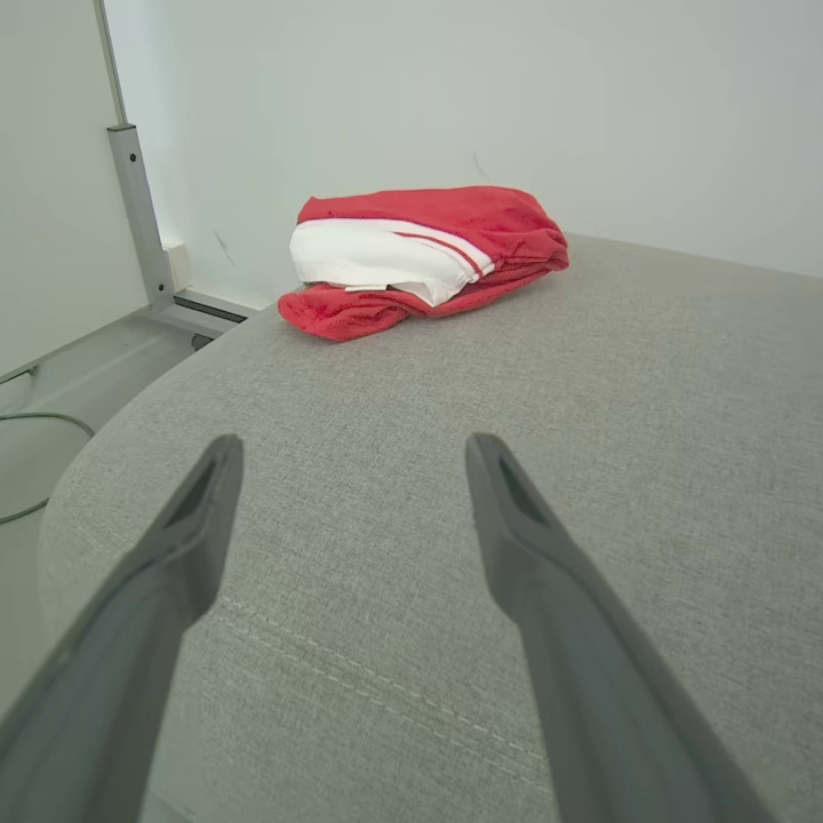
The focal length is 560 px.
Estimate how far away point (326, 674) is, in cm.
21.7
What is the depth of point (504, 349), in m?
0.341
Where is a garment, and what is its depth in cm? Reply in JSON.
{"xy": [440, 247], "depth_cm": 37.1}
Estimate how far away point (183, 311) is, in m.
1.026
